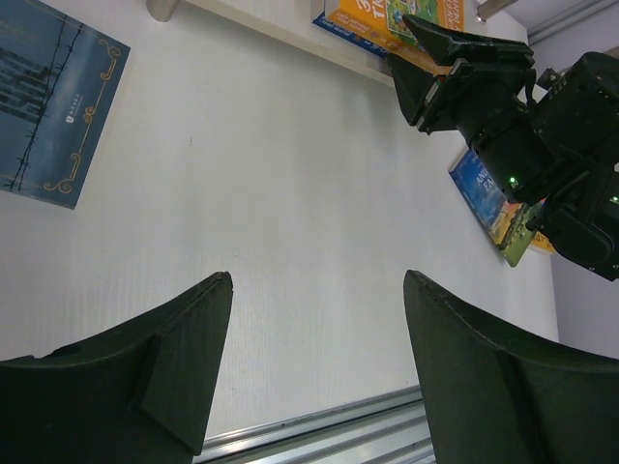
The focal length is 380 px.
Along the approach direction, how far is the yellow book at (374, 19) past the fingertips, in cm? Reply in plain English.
The axial distance from the jaws to the yellow book at (374, 19) is 32.3 cm.
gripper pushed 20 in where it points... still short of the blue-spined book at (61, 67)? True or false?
False.
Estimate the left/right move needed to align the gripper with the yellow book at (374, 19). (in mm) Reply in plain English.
Measured left/right from the fingertips, the yellow book at (374, 19) sits 56 mm right.
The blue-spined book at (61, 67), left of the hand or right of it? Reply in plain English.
Horizontally, the blue-spined book at (61, 67) is offset from the gripper to the left.
